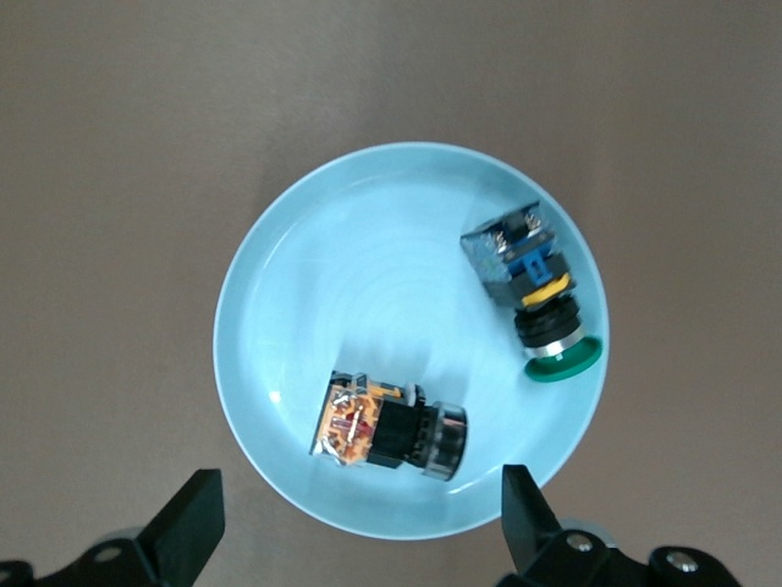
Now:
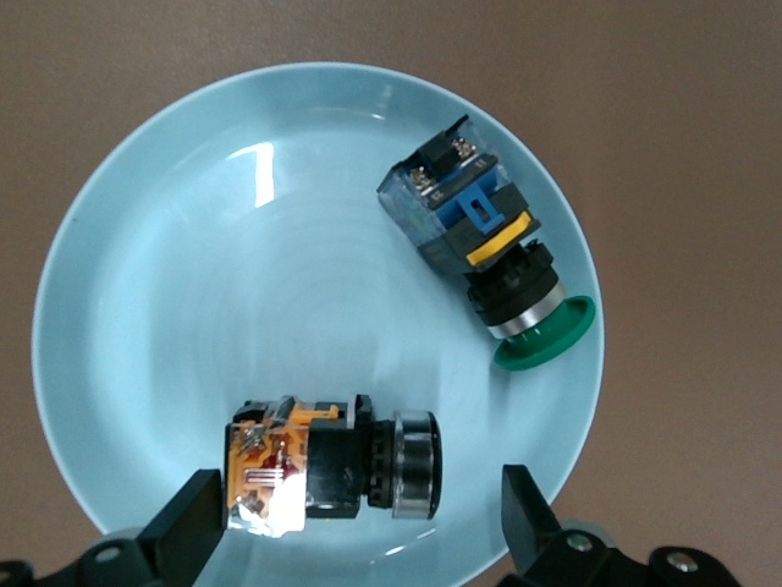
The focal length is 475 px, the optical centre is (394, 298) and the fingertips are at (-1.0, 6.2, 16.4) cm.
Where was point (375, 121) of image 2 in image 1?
[467, 186]
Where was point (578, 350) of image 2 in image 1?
[584, 377]
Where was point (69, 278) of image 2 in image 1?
[244, 269]
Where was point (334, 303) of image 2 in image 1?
[413, 311]
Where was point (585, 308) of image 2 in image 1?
[596, 347]
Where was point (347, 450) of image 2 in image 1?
[405, 420]
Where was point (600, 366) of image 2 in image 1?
[598, 390]
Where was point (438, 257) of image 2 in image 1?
[498, 293]
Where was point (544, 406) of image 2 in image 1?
[551, 413]
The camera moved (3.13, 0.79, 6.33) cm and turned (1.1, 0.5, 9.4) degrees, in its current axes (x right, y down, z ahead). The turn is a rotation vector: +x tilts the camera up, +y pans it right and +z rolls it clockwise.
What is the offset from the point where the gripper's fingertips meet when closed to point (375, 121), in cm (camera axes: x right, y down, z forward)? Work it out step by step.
Same point in image 1: (467, 186)
Lens distortion: small
With the camera's turn undone = (467, 186) rotated by (-1.1, -0.5, -9.4) degrees = (444, 186)
Disparity in x = 444 - 375 = 69 px
Pixels from centre = 444 - 394 = 50 px
Depth = (focal length × move right - pixels from centre × move ahead) / disparity = (475 × 3.13 - 50 × 6.33) / 69 = (1486.75 - 316.5) / 69 = 1170.25 / 69 = 17.0 cm
Right of the camera = (x - centre x) × depth / focal length = (375 - 394) × 17.0 / 475 = -0.7 cm
Down from the camera = (y - centre y) × depth / focal length = (121 - 298) × 17.0 / 475 = -6.3 cm
From the fingertips = (right, down, depth) - fingertips = (-0.7, -6.3, 17.0) - (-1.0, 6.2, 16.4) = (0.3, -12.5, 0.6) cm
If I closed now, would that point be between the fingertips? no
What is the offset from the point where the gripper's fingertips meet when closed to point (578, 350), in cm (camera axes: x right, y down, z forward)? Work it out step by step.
Same point in image 1: (584, 377)
Lens distortion: small, but the shift is too small to rely on once the turn is undone
Depth by eye ≈ 17.0 cm
Right of the camera = (x - centre x) × depth / focal length = (578 - 394) × 17.0 / 475 = 6.6 cm
Down from the camera = (y - centre y) × depth / focal length = (350 - 298) × 17.0 / 475 = 1.9 cm
From the fingertips = (right, down, depth) - fingertips = (6.6, 1.9, 17.0) - (-1.0, 6.2, 16.4) = (7.6, -4.3, 0.6) cm
If I closed now, would that point be between the fingertips? no
